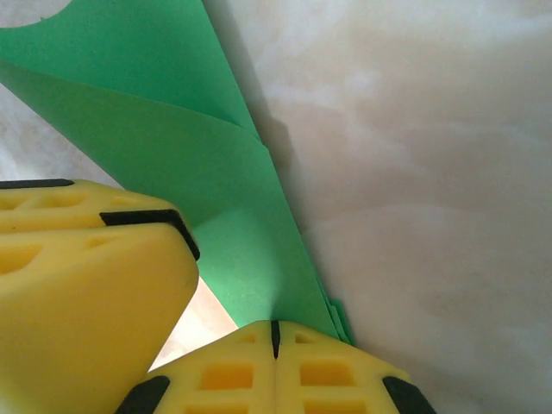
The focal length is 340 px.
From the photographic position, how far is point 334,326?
0.262ft

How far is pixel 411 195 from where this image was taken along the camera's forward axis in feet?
0.199

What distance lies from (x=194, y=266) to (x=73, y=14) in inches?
3.00

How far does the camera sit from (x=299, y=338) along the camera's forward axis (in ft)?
0.265

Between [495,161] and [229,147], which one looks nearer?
[495,161]

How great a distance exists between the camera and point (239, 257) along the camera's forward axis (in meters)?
0.088

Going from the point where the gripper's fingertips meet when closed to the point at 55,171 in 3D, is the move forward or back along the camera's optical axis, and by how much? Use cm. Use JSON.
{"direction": "forward", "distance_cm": 5.2}

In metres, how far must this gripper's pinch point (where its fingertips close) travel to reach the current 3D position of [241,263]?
0.024

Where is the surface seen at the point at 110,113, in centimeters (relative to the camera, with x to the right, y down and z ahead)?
(-4.4, -2.6, 8.9)

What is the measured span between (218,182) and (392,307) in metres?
0.048

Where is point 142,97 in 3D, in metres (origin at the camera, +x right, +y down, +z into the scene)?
(-0.033, -0.028, 0.083)

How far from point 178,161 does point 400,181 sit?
0.052m

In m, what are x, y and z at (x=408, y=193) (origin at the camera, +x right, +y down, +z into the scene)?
(0.024, -0.003, 0.061)

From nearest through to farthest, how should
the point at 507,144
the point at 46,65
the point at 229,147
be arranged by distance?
1. the point at 507,144
2. the point at 229,147
3. the point at 46,65

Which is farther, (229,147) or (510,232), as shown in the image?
(229,147)

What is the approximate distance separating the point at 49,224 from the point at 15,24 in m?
0.101

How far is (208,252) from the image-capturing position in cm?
9.4

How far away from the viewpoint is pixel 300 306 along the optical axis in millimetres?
83

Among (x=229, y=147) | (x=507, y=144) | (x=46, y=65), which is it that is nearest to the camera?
(x=507, y=144)

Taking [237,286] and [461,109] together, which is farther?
[237,286]

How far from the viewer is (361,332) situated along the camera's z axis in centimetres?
7.8

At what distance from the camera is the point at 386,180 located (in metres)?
0.062

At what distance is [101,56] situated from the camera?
88 millimetres

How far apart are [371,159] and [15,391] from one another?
6.5 cm

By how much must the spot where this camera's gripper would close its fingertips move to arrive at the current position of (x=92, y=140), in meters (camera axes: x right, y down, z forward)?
(-0.053, -0.055, 0.002)

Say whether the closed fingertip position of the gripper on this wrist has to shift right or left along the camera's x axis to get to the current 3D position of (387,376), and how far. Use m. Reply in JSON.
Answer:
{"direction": "right", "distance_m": 0.020}
